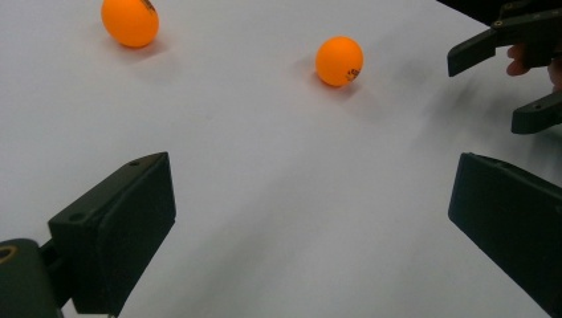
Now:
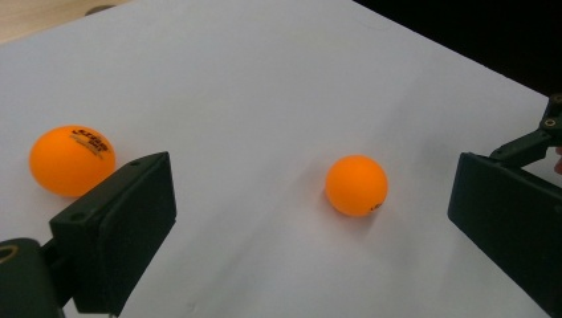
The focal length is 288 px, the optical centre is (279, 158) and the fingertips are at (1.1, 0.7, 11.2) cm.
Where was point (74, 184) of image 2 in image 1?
[134, 29]
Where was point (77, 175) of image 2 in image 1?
[135, 22]
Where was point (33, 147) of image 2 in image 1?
[105, 1]
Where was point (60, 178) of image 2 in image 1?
[123, 22]
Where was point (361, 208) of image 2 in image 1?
[342, 76]
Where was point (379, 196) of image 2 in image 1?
[357, 65]
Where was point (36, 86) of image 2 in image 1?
out of view
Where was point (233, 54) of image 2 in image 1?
out of view
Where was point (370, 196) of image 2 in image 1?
[349, 65]
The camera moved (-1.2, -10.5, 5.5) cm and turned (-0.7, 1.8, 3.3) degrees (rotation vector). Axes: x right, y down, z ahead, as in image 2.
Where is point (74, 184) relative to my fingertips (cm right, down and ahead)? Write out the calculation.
In image 1: (134, 29)
Lens distortion: small
Corrected for the turn = (134, 29) rotated by (0.7, -1.8, -3.3) degrees = (114, 32)
Parallax in y = 32 - 184 = -152 px
Pixels from centre = 32 - 158 = -126 px
Depth = (focal length * move down - pixels from centre * move ahead) / parallax = (288 * (-10.5) - (-126) * 5.5) / (-152) = (-3024 - (-693)) / (-152) = -2331 / (-152) = 15.3 cm
Right of the camera = (x - centre x) * depth / focal length = (74 - 279) * 15.3 / 288 = -10.9 cm
Down from the camera = (y - centre y) * depth / focal length = (184 - 158) * 15.3 / 288 = 1.4 cm
Offset = (right, down, depth) - fingertips = (-10.9, 1.4, 15.3) - (1.1, 0.7, 11.2) = (-12.0, 0.7, 4.1) cm
Between the fingers? no
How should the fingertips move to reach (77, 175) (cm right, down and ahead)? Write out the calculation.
In image 1: (135, 22)
Lens distortion: small
Corrected for the turn = (135, 22) rotated by (0.7, -1.8, -3.3) degrees = (115, 24)
Parallax in y = 24 - 175 = -151 px
Pixels from centre = 24 - 158 = -134 px
Depth = (focal length * move down - pixels from centre * move ahead) / parallax = (288 * (-10.5) - (-134) * 5.5) / (-151) = (-3024 - (-737)) / (-151) = -2287 / (-151) = 15.1 cm
Right of the camera = (x - centre x) * depth / focal length = (77 - 279) * 15.1 / 288 = -10.6 cm
Down from the camera = (y - centre y) * depth / focal length = (175 - 158) * 15.1 / 288 = 0.9 cm
Offset = (right, down, depth) - fingertips = (-10.6, 0.9, 15.1) - (1.1, 0.7, 11.2) = (-11.7, 0.2, 3.9) cm
Between the fingers? no
